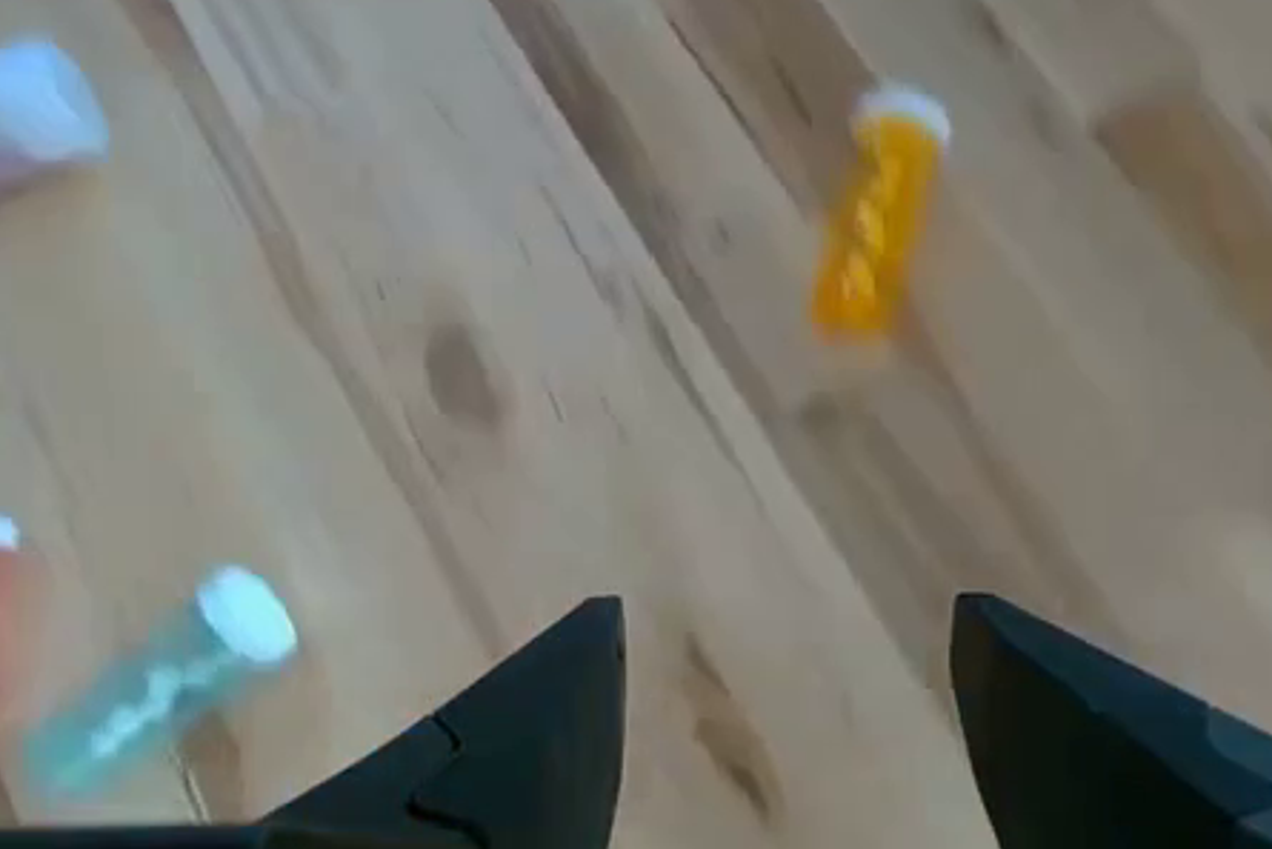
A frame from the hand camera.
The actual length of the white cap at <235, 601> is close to 2.9 centimeters.
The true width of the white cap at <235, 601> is 1.8 centimeters.
